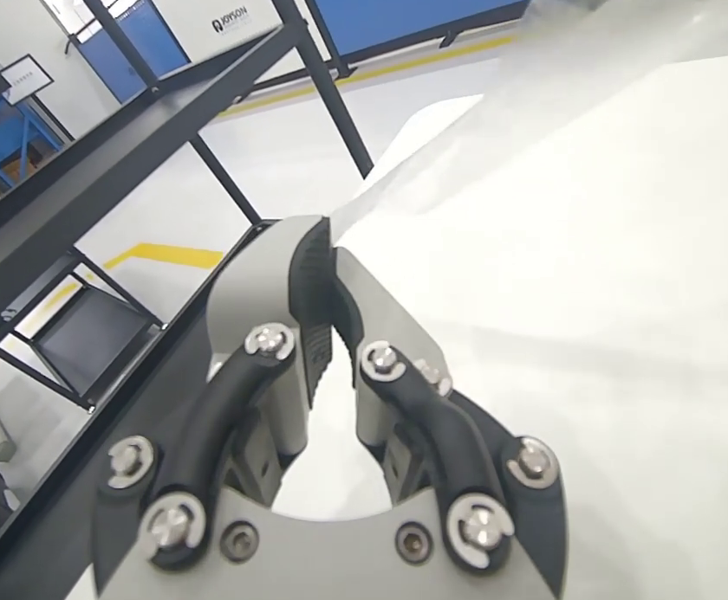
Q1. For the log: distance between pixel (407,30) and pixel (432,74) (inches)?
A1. Approx. 16.0 in.

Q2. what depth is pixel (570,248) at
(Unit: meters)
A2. Approx. 0.223 m.

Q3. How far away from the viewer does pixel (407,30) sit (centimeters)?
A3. Approx. 212.0 cm.

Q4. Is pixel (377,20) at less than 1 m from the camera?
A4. No.

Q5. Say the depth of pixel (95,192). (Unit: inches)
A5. Approx. 13.0 in.

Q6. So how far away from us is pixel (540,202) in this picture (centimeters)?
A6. Approx. 25.4 cm.

